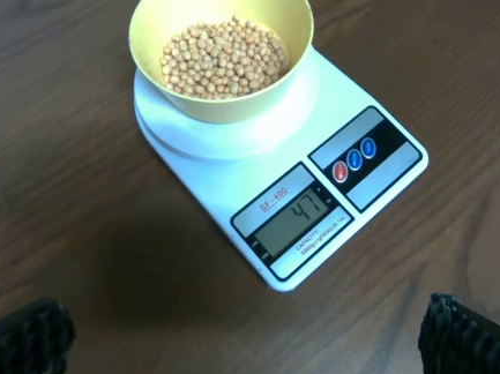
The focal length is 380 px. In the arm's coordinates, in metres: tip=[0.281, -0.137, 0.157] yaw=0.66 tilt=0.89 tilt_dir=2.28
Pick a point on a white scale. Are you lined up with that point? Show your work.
White scale: pixel (296, 172)
Going straight down, the gripper lands at: (260, 345)
Offset right in the picture ~ 0.026 m
Offset up in the picture ~ 0.112 m
Picture right, in the arm's axes = (cos(yaw), sin(yaw)) = (cos(0.66), sin(0.66)) = (0.790, 0.613)
Picture up, in the arm's axes = (-sin(yaw), cos(yaw)) = (-0.613, 0.790)
Move = offset right * picture right + offset up * picture up = 0.026 * (0.790, 0.613) + 0.112 * (-0.613, 0.790) = (-0.048, 0.104) m
New position = tip + move = (0.281, -0.137) + (-0.048, 0.104) = (0.233, -0.033) m
Distance to move = sqrt((-0.048)**2 + 0.104**2) = 0.115 m
Lined up (within 0.02 m)? 0.115 >= 0.02, so no
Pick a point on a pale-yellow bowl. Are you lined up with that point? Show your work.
Pale-yellow bowl: pixel (180, 4)
Going straight down, the gripper lands at: (260, 345)
Offset right in the picture ~ -0.055 m
Offset up in the picture ~ 0.225 m
Picture right, in the arm's axes = (cos(yaw), sin(yaw)) = (cos(0.66), sin(0.66)) = (0.790, 0.613)
Picture up, in the arm's axes = (-sin(yaw), cos(yaw)) = (-0.613, 0.790)
Move = offset right * picture right + offset up * picture up = -0.055 * (0.790, 0.613) + 0.225 * (-0.613, 0.790) = (-0.181, 0.144) m
New position = tip + move = (0.281, -0.137) + (-0.181, 0.144) = (0.100, 0.007) m
Distance to move = sqrt((-0.181)**2 + 0.144**2) = 0.231 m
Lined up (within 0.02 m)? 0.231 >= 0.02, so no
